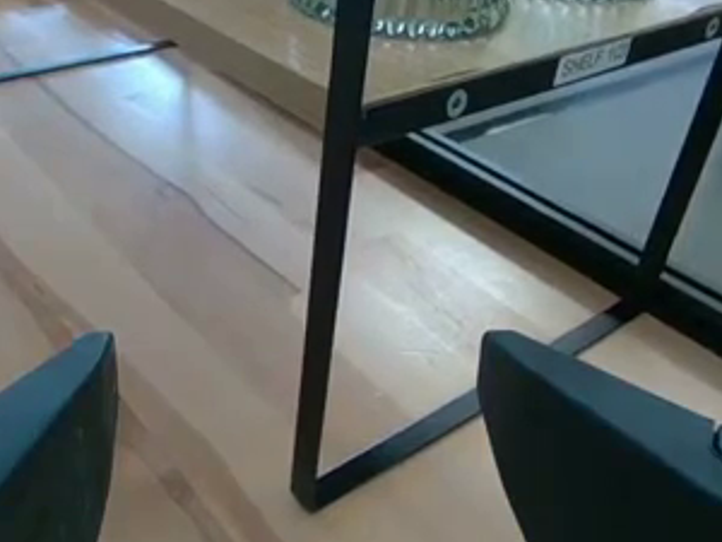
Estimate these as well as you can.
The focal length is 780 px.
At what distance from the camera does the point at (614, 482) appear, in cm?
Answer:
~8.1 cm.
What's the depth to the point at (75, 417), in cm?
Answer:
~8.1 cm.
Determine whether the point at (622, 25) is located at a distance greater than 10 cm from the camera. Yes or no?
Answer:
Yes.
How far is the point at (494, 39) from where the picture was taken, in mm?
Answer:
~228 mm.
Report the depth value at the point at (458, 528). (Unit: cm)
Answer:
~27.3 cm.
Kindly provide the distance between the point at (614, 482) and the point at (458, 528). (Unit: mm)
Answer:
~203 mm.
